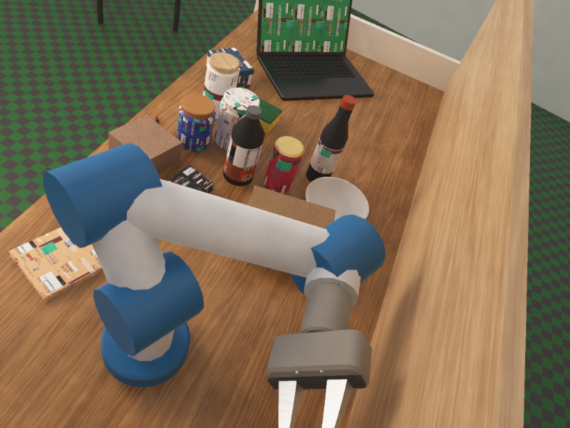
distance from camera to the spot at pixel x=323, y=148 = 42.7 in
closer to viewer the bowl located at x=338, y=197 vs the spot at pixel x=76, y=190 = the spot at pixel x=76, y=190
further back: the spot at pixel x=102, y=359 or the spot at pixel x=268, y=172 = the spot at pixel x=268, y=172
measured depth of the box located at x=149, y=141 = 40.6 in
